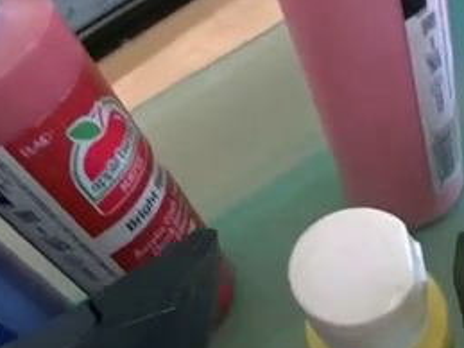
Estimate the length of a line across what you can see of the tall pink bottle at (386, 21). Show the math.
True size ~ 4.5 cm
Edge pixels: (291, 31), (446, 15)
Apparent size = sqrt((446 - 291)**2 + (31 - 15)**2) = 156 px
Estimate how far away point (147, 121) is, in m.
0.322
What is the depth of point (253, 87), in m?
0.315
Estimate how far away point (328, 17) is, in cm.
15.7
